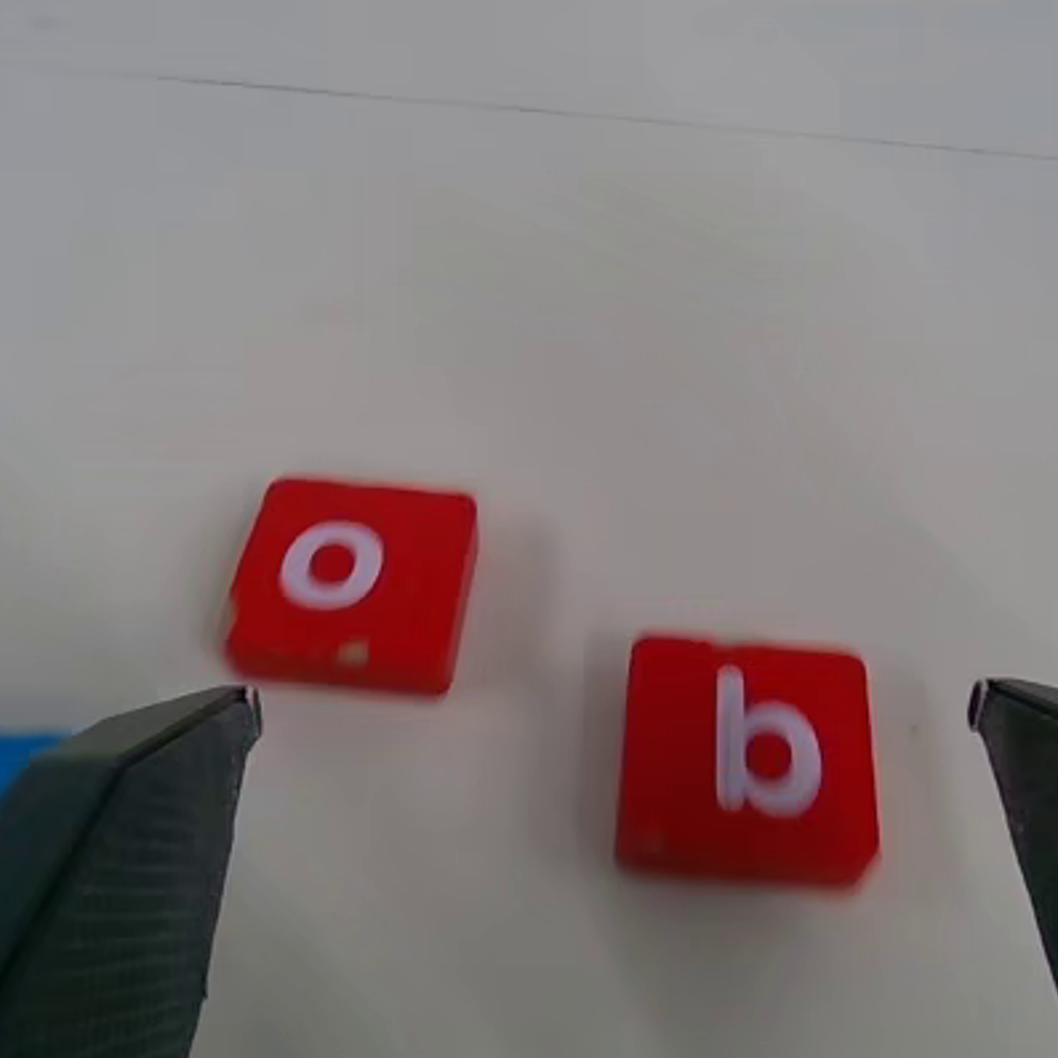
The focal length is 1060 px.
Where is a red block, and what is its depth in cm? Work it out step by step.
Position in the image: (747, 771)
Opposite edges: (625, 752), (872, 771)
Size in pixels = √((872 - 625)² + (771 - 752)²) = 248 px
True size ≈ 3.1 cm
Distance = focal length · true size / size in pixels = 1060 · 3.1 / 248 = 13.2 cm
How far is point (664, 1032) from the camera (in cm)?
12.1
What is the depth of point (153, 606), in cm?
15.4
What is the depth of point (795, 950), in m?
0.126
